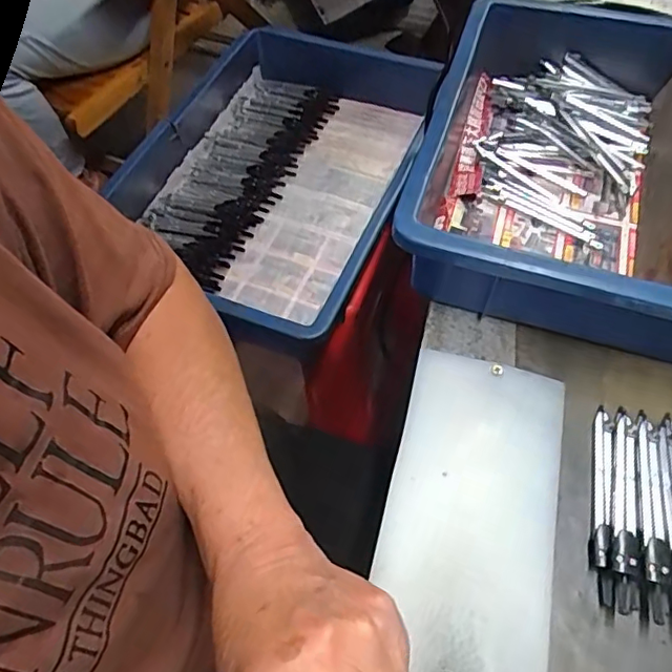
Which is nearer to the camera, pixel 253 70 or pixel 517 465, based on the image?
pixel 517 465

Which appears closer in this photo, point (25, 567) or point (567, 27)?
point (25, 567)

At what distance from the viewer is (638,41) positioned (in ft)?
1.540

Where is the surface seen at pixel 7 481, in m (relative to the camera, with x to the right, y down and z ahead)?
(-0.118, 0.052, 0.211)

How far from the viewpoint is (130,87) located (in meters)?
1.031

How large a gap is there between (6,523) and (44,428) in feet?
0.116

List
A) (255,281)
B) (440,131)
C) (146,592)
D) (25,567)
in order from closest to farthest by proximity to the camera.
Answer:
(25,567), (146,592), (440,131), (255,281)

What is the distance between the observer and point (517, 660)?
0.290 metres

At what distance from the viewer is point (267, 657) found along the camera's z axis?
21.1cm

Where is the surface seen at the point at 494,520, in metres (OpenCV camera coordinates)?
(0.088, 0.102, 0.326)

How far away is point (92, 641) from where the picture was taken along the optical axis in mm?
245

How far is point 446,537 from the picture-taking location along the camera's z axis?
0.322 meters

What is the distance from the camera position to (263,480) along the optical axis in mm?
289

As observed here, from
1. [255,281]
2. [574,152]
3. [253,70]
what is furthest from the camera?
[253,70]

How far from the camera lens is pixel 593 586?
0.314 meters

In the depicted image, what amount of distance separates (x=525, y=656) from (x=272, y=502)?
148 mm

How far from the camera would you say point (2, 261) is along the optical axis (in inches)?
8.64

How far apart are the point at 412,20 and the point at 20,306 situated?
59.67 inches

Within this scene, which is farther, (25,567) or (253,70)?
(253,70)

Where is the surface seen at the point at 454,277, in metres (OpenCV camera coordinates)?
(0.073, -0.036, 0.365)

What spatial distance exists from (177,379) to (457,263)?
17.4 centimetres

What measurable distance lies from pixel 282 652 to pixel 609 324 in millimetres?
268
